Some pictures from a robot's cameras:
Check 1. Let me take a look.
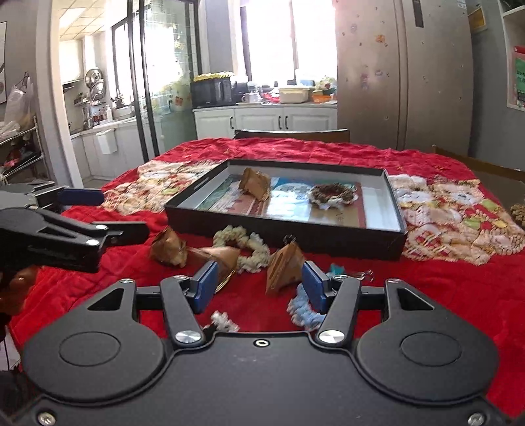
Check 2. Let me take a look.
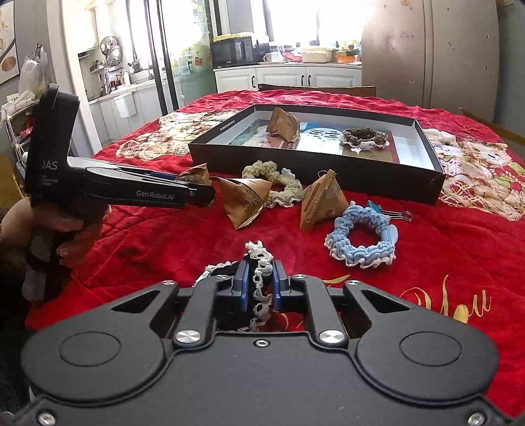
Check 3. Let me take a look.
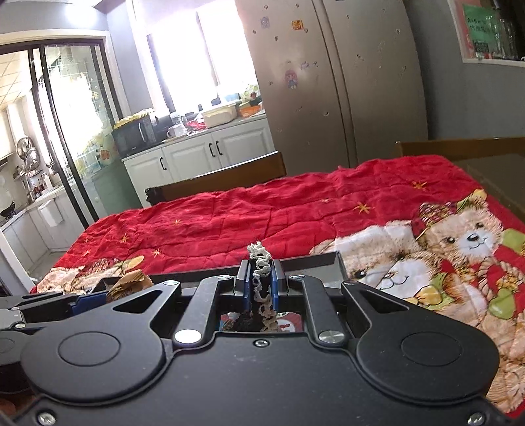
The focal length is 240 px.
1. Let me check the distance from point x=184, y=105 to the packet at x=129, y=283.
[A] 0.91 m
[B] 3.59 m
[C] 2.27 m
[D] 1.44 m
C
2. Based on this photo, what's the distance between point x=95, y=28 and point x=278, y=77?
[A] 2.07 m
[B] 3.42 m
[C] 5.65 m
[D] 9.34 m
A
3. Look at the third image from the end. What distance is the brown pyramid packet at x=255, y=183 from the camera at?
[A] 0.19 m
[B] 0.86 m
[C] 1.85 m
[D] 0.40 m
D
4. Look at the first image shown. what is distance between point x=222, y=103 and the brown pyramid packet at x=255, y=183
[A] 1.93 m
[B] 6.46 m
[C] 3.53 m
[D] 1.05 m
A
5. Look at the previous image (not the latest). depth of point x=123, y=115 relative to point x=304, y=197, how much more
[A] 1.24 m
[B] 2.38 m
B
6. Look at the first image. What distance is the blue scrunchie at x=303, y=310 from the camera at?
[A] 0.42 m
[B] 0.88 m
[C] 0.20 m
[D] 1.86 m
C
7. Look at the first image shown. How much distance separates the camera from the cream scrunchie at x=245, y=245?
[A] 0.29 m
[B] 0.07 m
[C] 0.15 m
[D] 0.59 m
A
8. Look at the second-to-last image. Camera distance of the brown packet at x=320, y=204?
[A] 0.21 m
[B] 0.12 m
A
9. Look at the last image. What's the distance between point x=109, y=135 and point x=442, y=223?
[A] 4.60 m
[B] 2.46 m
B
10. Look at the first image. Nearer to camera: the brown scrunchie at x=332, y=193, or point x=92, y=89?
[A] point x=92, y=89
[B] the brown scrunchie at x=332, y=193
B
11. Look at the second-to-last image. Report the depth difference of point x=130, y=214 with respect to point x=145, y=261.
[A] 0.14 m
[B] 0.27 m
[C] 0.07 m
C
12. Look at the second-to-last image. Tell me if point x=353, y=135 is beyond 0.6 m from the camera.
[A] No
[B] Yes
A
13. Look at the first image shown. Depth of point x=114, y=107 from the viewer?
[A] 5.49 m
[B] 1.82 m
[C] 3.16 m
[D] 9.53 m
C
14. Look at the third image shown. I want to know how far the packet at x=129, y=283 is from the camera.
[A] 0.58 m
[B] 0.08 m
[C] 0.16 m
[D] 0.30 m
C
